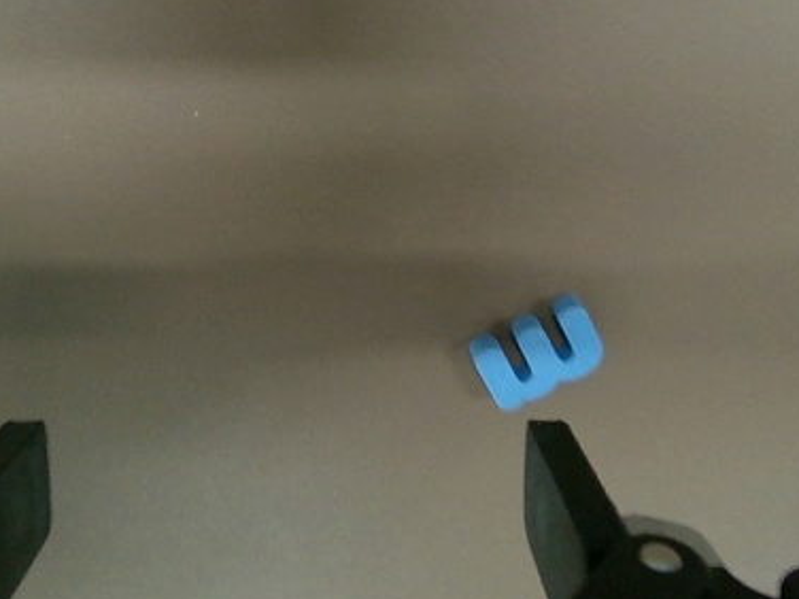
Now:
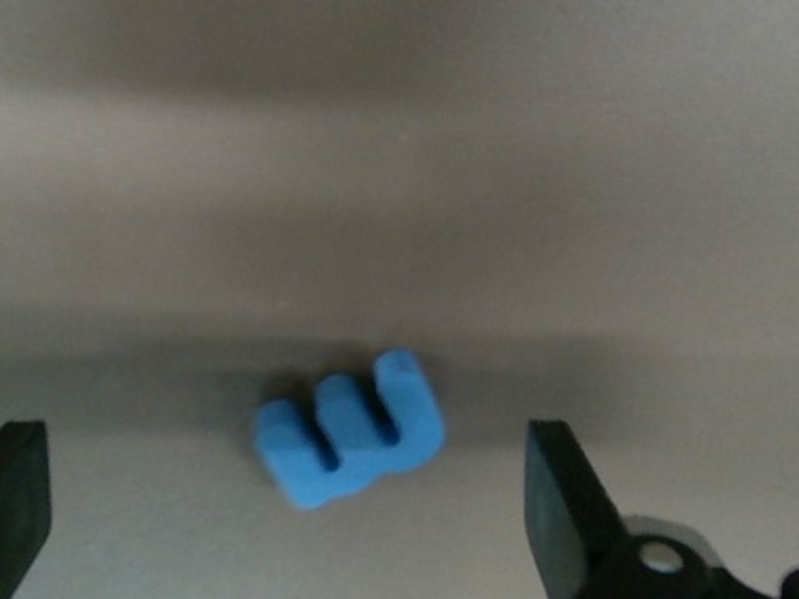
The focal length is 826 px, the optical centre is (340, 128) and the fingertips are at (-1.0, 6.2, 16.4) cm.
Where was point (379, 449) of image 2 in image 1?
[558, 363]
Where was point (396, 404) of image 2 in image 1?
[570, 331]
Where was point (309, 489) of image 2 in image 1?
[510, 395]
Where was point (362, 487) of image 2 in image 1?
[548, 392]
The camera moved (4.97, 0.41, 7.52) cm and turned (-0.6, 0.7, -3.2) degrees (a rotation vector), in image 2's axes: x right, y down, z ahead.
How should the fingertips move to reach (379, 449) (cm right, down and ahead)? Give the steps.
Same point in image 1: (558, 363)
Lens distortion: small
Without the rotation = (558, 363) rotated by (0.6, -0.7, 3.2) degrees = (533, 364)
Disparity in x = 533 - 379 = 154 px
Pixels from centre = 533 - 340 = 193 px
Depth = (focal length * move right - pixels from centre * move ahead) / disparity = (826 * 4.97 - 193 * 7.52) / 154 = (4105.22 - 1451.36) / 154 = 2653.86 / 154 = 17.2 cm
Right of the camera = (x - centre x) * depth / focal length = (379 - 340) * 17.2 / 826 = 0.8 cm
Down from the camera = (y - centre y) * depth / focal length = (449 - 128) * 17.2 / 826 = 6.7 cm
Offset = (right, down, depth) - fingertips = (0.8, 6.7, 17.2) - (-1.0, 6.2, 16.4) = (1.8, 0.5, 0.8) cm
Between the fingers? maybe
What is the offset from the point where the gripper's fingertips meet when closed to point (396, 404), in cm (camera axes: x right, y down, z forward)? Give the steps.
Same point in image 1: (570, 331)
Lens distortion: small
Without the rotation = (570, 331) rotated by (0.6, -0.7, 3.2) degrees = (547, 333)
Disparity in x = 547 - 396 = 151 px
Pixels from centre = 547 - 340 = 207 px
Depth = (focal length * move right - pixels from centre * move ahead) / disparity = (826 * 4.97 - 207 * 7.52) / 151 = (4105.22 - 1556.64) / 151 = 2548.58 / 151 = 16.9 cm
Right of the camera = (x - centre x) * depth / focal length = (396 - 340) * 16.9 / 826 = 1.1 cm
Down from the camera = (y - centre y) * depth / focal length = (404 - 128) * 16.9 / 826 = 5.6 cm
Offset = (right, down, depth) - fingertips = (1.1, 5.6, 16.9) - (-1.0, 6.2, 16.4) = (2.1, -0.6, 0.5) cm
Between the fingers? maybe
